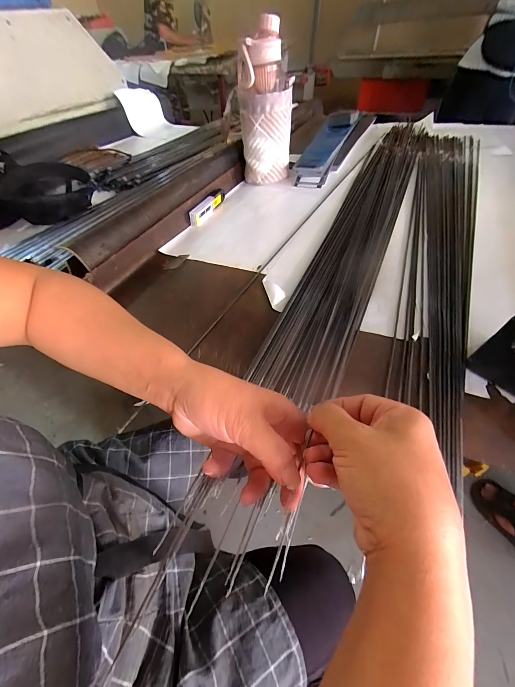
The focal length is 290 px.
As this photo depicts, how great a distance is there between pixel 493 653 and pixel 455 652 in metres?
1.043

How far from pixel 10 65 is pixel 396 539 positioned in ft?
4.775

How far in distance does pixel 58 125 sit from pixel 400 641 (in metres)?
1.352

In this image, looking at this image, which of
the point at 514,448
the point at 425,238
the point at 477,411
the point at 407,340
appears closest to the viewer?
the point at 514,448

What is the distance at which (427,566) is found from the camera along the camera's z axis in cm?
12.4

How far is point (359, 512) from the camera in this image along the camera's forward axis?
15.0cm

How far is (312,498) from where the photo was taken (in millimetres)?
1005

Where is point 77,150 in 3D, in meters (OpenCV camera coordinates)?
(-0.589, -0.618, 0.933)

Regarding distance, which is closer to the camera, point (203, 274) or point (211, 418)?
point (211, 418)

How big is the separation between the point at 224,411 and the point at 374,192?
619mm

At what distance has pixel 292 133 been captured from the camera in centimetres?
92.8

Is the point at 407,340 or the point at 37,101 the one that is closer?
the point at 407,340

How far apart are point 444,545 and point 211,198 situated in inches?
24.89

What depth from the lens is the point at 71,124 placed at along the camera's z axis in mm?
990

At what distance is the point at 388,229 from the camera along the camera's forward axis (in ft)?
1.759

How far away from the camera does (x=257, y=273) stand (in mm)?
448

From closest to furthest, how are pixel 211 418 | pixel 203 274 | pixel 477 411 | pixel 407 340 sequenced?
pixel 211 418
pixel 477 411
pixel 407 340
pixel 203 274

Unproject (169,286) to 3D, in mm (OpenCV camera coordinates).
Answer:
(-138, -84, 442)

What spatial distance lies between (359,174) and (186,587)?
826mm

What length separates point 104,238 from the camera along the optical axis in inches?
16.59

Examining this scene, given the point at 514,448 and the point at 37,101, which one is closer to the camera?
the point at 514,448

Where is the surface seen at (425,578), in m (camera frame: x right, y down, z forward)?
(0.068, 0.097, 0.122)

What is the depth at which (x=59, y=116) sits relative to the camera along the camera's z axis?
957 millimetres
